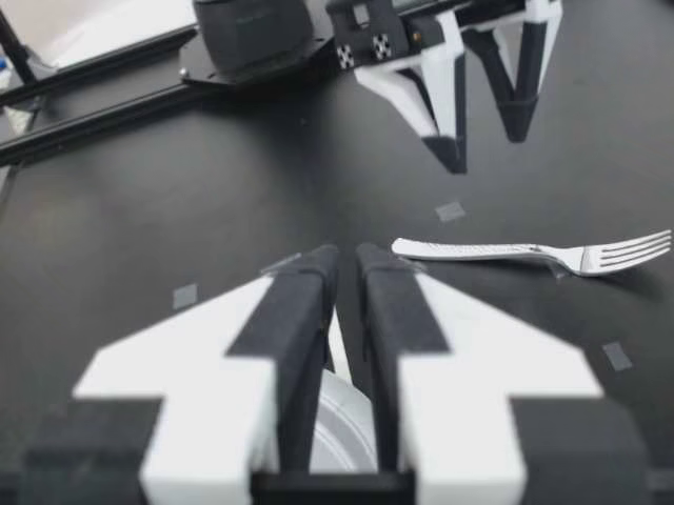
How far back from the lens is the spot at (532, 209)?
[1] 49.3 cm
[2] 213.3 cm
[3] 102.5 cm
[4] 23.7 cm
[1] 49.3 cm
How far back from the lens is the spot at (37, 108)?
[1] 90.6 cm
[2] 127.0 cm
[1] 90.6 cm
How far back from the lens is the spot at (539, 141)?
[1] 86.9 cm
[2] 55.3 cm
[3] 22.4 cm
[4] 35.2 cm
[2] 55.3 cm
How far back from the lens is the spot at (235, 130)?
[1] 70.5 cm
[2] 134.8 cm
[1] 70.5 cm
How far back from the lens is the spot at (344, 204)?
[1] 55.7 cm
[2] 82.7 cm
[1] 55.7 cm
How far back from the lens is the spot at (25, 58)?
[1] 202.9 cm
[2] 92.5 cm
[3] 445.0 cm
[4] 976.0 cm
[2] 92.5 cm
